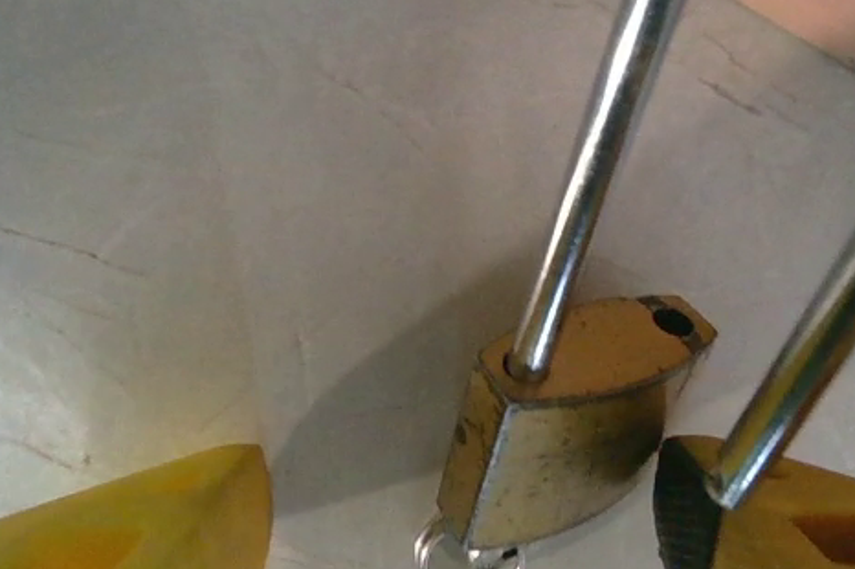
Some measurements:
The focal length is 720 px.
Prompt: The distance from the gripper fingertips to the padlock near x=580, y=435 is what? (Unit: cm) Round it. Write numbers in words.
Response: Two centimetres.

